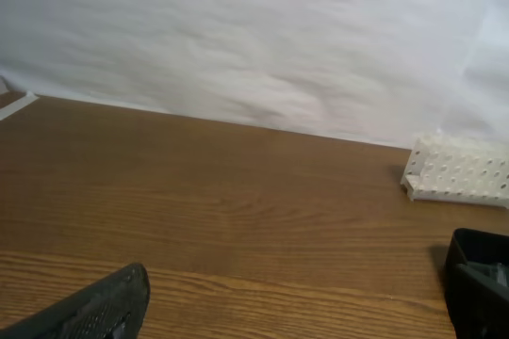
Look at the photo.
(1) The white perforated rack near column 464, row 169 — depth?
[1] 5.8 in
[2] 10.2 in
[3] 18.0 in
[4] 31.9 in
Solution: [3] 18.0 in
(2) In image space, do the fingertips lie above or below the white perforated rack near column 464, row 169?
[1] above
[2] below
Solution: [2] below
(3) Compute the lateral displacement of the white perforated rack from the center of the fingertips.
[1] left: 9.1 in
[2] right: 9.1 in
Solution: [2] right: 9.1 in
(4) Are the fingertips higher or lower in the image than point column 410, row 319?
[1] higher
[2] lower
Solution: [1] higher
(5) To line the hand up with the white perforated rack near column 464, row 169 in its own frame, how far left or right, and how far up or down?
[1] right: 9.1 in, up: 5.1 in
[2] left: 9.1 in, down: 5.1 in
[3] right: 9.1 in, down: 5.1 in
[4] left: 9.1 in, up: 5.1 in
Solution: [3] right: 9.1 in, down: 5.1 in
